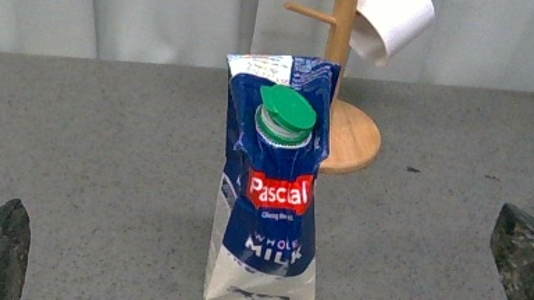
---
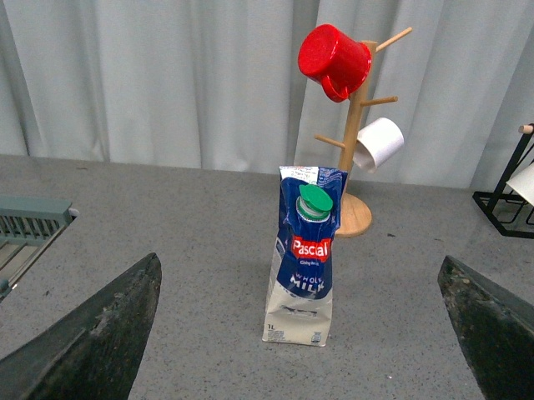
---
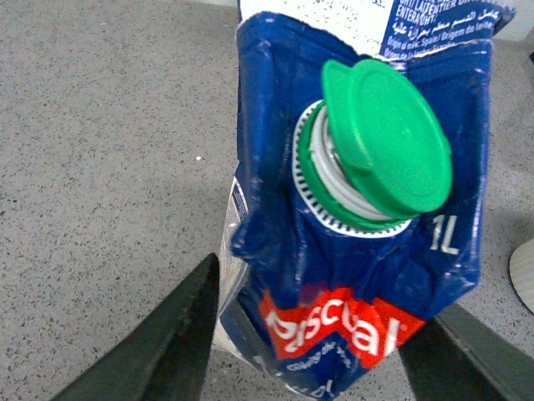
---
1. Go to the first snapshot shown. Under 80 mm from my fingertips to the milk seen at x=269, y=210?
Nope.
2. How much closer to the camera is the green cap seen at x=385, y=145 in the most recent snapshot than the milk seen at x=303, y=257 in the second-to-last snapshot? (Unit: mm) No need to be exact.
229 mm.
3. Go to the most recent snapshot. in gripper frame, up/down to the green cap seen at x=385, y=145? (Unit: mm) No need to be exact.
Up 49 mm.
